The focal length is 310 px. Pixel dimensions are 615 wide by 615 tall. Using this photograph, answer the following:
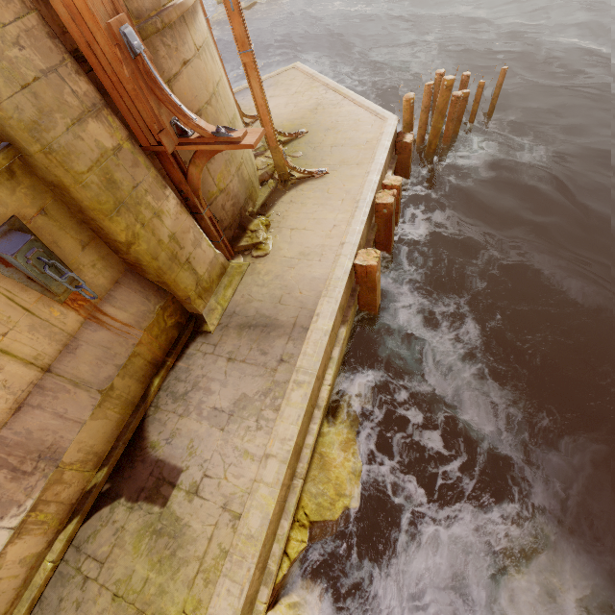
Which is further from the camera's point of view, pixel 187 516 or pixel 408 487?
pixel 408 487

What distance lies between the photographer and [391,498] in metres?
5.43

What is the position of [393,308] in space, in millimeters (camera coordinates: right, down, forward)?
(2107, 35, 7535)

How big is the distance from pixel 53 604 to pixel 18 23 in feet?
19.7

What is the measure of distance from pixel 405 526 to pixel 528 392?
3.40 m

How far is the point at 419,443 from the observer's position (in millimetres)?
5816

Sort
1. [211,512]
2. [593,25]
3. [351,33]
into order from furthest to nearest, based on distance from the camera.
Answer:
[351,33], [593,25], [211,512]

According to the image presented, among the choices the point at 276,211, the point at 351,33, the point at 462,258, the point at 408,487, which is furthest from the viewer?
the point at 351,33

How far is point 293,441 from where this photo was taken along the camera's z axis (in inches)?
155

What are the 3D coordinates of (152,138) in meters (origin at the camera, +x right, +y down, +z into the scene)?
(-2.04, -2.21, 4.04)

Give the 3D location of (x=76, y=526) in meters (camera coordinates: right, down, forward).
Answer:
(-2.88, 2.72, 3.83)

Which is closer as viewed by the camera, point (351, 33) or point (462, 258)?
point (462, 258)

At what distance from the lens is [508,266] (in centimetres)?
755

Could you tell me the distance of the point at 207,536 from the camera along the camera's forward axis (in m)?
3.56

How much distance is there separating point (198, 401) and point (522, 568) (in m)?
5.06

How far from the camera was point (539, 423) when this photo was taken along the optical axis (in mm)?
5617

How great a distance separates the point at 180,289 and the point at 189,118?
232 centimetres

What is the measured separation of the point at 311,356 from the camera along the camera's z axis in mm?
4527

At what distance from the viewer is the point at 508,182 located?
915 cm

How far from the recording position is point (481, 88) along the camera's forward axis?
888 centimetres

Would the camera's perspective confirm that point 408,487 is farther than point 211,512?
Yes

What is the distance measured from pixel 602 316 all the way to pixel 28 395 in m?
9.90

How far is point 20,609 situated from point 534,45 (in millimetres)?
22122
